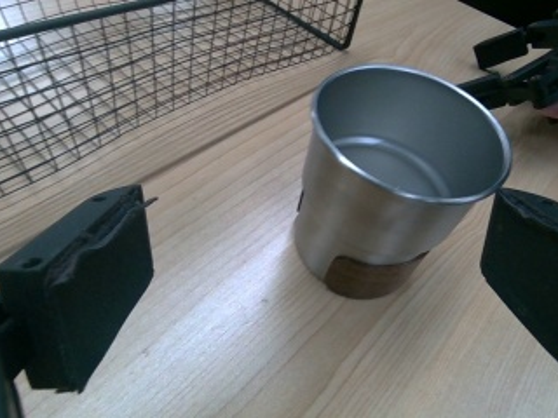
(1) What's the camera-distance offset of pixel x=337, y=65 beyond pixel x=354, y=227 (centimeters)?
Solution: 17.6 centimetres
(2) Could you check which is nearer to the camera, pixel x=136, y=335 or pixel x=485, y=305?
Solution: Pixel x=136, y=335
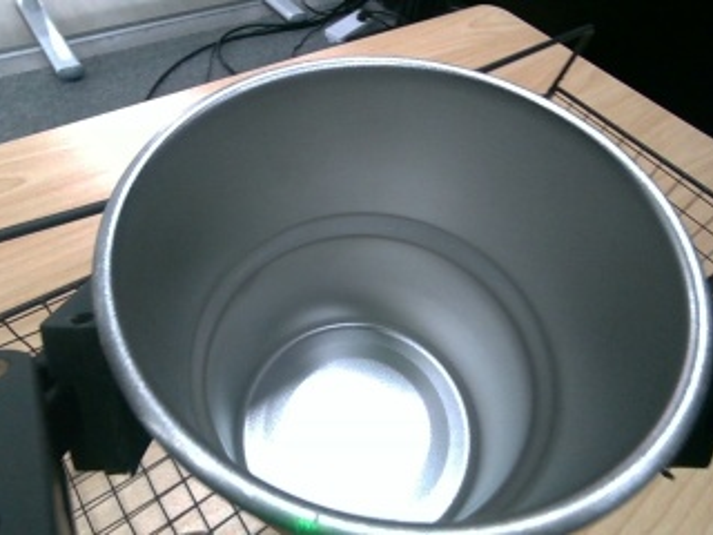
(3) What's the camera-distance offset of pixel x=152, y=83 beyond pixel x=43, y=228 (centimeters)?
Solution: 132.1 centimetres
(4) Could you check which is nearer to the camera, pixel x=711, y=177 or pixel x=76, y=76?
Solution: Pixel x=711, y=177
